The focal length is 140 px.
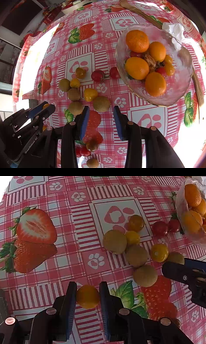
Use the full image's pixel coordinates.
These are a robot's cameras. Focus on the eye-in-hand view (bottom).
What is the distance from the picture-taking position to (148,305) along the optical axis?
0.155m

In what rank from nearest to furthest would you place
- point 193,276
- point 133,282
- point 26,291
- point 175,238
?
point 193,276
point 26,291
point 133,282
point 175,238

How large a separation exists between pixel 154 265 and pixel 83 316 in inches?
4.20

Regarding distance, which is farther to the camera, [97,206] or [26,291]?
[97,206]

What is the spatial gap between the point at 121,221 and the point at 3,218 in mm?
167

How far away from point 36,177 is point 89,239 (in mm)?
137

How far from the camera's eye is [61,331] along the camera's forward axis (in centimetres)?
6.9

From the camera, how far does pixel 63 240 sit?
0.505ft

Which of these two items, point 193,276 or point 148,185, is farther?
point 148,185

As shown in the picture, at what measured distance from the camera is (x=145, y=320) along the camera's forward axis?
78 millimetres

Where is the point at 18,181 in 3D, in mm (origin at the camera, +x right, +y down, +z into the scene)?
(-136, -127, 161)

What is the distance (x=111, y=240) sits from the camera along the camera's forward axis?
5.61 inches

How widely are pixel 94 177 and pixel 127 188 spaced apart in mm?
54

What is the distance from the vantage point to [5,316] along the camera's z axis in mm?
111

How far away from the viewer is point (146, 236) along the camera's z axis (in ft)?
0.575

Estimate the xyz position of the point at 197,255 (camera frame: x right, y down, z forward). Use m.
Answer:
(0.158, -0.004, 0.187)

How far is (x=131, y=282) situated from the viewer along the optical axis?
0.158m
